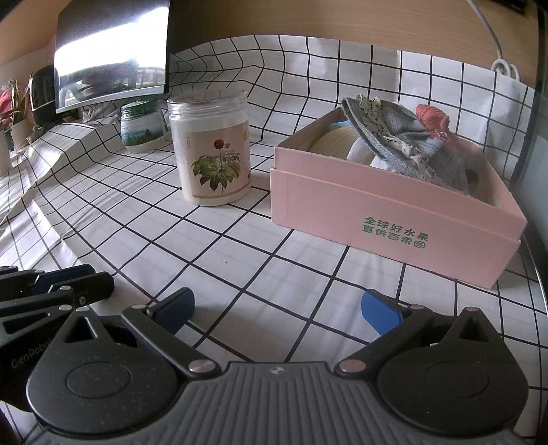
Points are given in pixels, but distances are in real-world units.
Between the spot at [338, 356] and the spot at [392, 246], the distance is 9.6 centimeters.
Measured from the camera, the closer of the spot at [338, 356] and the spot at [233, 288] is the spot at [338, 356].
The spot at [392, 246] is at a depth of 18.2 centimeters.
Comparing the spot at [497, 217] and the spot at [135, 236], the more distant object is the spot at [135, 236].
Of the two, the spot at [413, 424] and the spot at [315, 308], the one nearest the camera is the spot at [413, 424].
